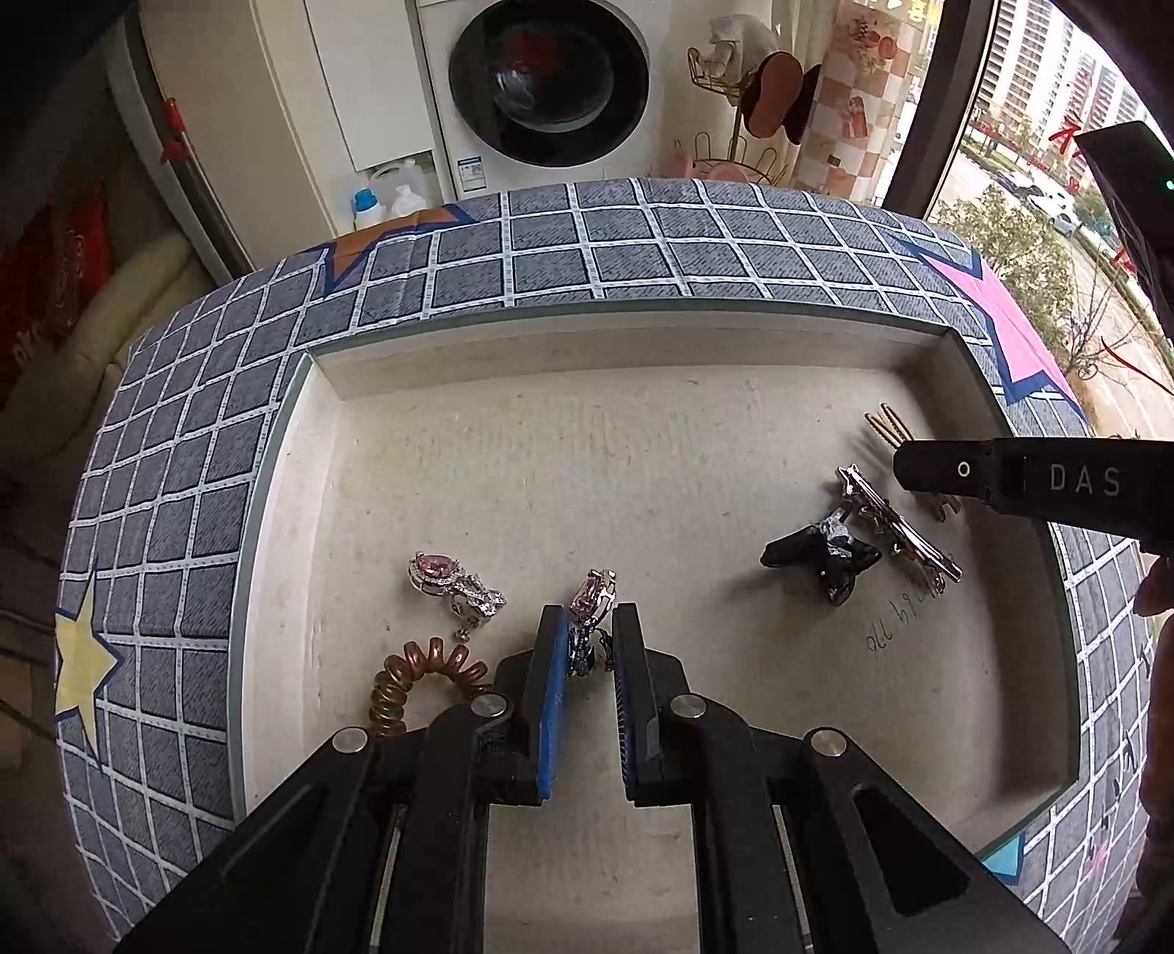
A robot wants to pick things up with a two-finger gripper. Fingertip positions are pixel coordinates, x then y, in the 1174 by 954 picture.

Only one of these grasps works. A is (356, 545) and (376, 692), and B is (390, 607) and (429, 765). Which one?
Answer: B

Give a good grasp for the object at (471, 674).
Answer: [[408, 621], [451, 738]]

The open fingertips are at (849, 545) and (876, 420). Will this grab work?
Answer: No

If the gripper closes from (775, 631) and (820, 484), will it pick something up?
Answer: Yes

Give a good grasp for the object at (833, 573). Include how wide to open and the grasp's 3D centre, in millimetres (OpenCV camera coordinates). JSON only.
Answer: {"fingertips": [[793, 621], [831, 504]], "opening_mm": 46, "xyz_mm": [75, 19, 138]}

